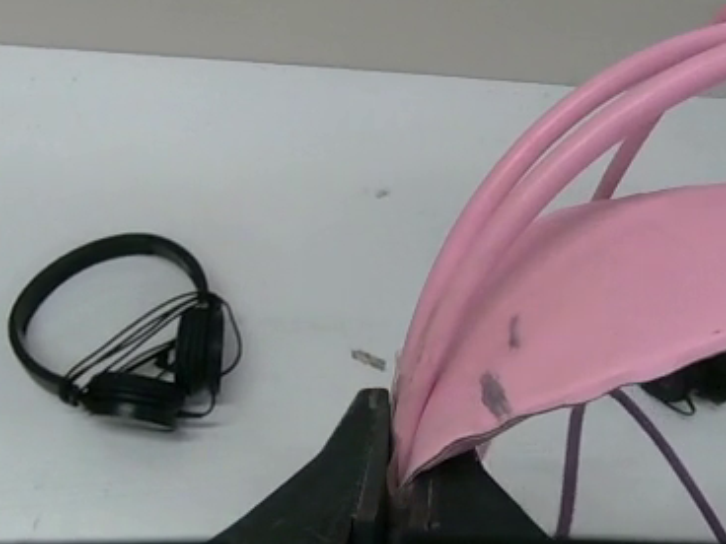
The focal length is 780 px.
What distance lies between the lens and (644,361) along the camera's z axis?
104mm

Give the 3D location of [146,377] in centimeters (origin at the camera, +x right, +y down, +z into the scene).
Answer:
(-15.2, 7.6, 56.5)

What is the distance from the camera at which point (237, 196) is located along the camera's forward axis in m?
0.712

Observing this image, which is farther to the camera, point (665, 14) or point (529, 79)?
point (529, 79)

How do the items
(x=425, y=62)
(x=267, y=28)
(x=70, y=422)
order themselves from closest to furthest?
(x=70, y=422) → (x=267, y=28) → (x=425, y=62)

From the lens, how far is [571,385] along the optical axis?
10.4cm

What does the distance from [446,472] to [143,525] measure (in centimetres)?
53.1

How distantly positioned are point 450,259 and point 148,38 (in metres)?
0.686

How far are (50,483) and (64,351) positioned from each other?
10.2 cm

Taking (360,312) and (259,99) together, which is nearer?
(360,312)

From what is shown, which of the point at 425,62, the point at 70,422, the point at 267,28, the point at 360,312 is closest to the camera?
the point at 70,422

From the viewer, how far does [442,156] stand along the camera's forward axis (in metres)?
0.775

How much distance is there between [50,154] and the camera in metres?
0.696

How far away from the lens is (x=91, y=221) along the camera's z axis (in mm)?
675

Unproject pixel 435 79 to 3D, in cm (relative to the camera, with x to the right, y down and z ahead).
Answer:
(7.6, -19.9, 81.7)

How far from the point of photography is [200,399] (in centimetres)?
62.2

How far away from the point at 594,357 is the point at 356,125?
0.684 m

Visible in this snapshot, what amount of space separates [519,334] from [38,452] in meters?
0.554

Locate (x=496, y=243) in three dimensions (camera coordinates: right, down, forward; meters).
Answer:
(0.021, -0.004, 0.118)

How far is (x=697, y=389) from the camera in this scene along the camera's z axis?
26.36 inches

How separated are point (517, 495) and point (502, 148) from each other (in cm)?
35.4

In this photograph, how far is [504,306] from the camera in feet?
0.387
